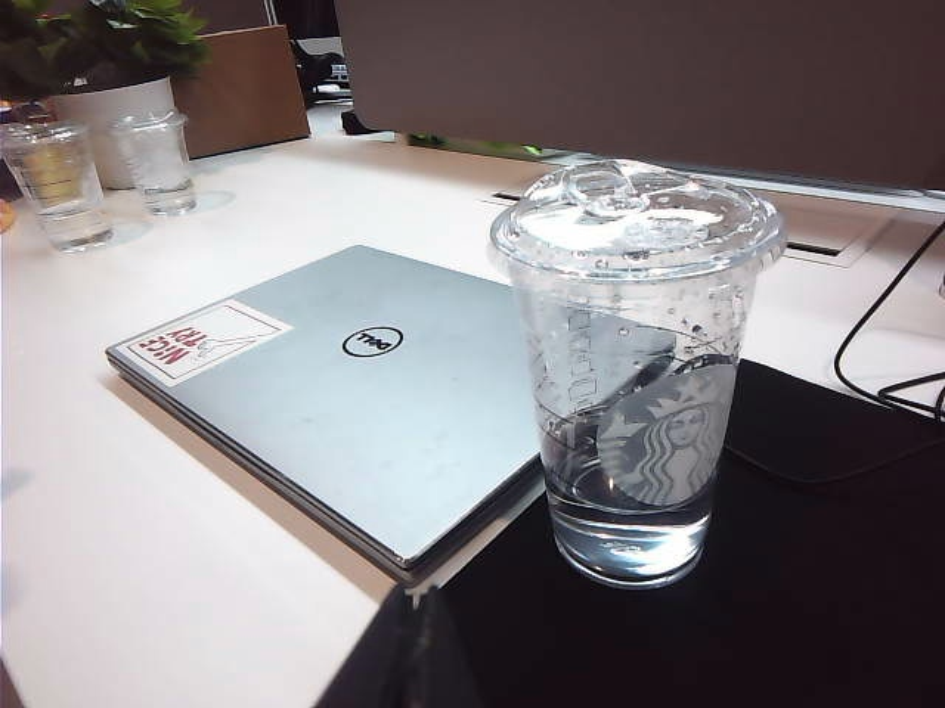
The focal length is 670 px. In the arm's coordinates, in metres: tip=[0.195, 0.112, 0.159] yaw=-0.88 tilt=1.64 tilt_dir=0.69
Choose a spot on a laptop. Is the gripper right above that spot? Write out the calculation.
Laptop: pixel (356, 384)
Going straight down, the gripper lands: below the picture
Gap right in the picture ≈ -0.080 m
Gap up in the picture ≈ 0.279 m
Picture right, in the arm's axes = (cos(yaw), sin(yaw)) = (cos(-0.88), sin(-0.88)) = (0.637, -0.771)
Picture up, in the arm's axes = (-sin(yaw), cos(yaw)) = (0.771, 0.637)
Move = gap right * picture right + gap up * picture up = -0.080 * (0.637, -0.771) + 0.279 * (0.771, 0.637) = (0.164, 0.239) m
Target = tip + move = (0.195, 0.112) + (0.164, 0.239) = (0.359, 0.351) m
Length of the move = sqrt(0.164^2 + 0.239^2) = 0.290 m
Lined up (within 0.02 m)? 0.290 >= 0.02, so no
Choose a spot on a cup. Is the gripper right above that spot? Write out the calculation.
Cup: pixel (635, 370)
Going straight down, the gripper lands: below the picture
Gap right in the picture ≈ 0.054 m
Gap up in the picture ≈ 0.120 m
Picture right, in the arm's axes = (cos(yaw), sin(yaw)) = (cos(-0.88), sin(-0.88)) = (0.637, -0.771)
Picture up, in the arm's axes = (-sin(yaw), cos(yaw)) = (0.771, 0.637)
Move = gap right * picture right + gap up * picture up = 0.054 * (0.637, -0.771) + 0.120 * (0.771, 0.637) = (0.127, 0.035) m
Target = tip + move = (0.195, 0.112) + (0.127, 0.035) = (0.322, 0.147) m
Length of the move = sqrt(0.127^2 + 0.035^2) = 0.132 m
Lined up (within 0.02 m)? 0.132 >= 0.02, so no
